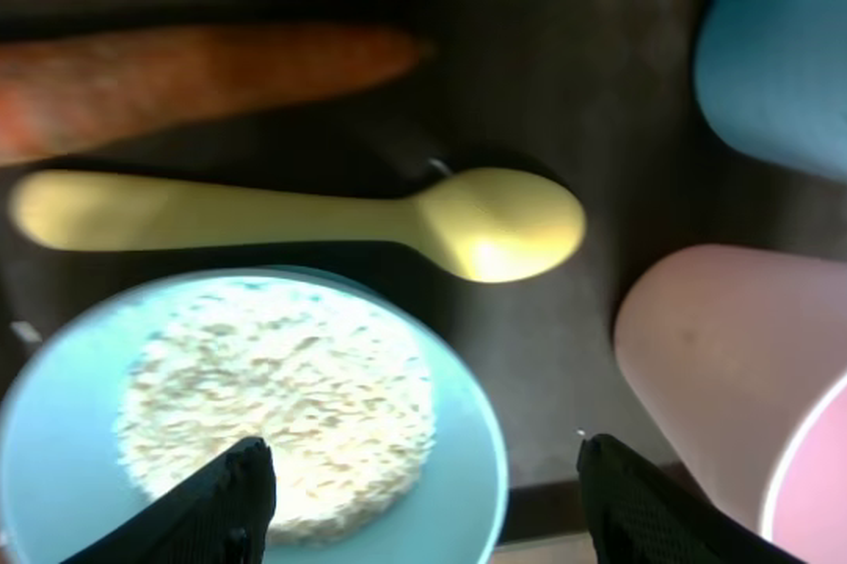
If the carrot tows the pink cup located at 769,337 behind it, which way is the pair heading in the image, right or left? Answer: left
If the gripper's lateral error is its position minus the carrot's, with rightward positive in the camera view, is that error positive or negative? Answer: positive
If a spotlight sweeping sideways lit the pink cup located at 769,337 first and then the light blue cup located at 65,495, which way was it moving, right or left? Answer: left
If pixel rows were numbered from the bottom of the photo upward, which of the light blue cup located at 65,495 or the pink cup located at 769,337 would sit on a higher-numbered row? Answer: the pink cup
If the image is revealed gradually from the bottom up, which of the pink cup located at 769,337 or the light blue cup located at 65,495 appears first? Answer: the light blue cup
